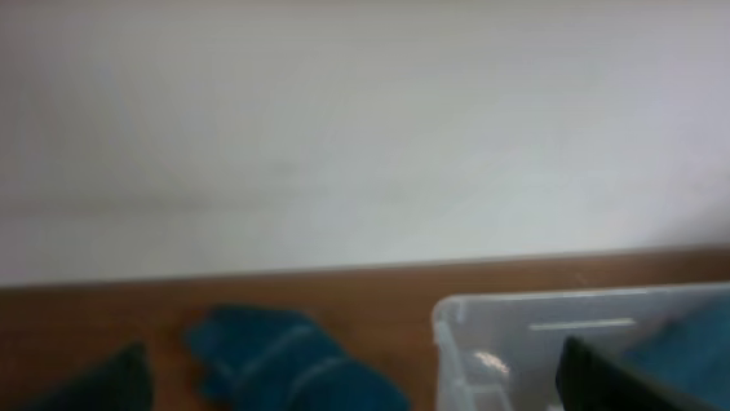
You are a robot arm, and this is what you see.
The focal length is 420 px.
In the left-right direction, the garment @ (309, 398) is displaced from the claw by 4.3 cm left.
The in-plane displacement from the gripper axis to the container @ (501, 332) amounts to 14.0 cm right and 21.2 cm down.
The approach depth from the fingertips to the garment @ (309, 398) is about 19.0 cm.
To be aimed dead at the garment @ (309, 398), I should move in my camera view down.
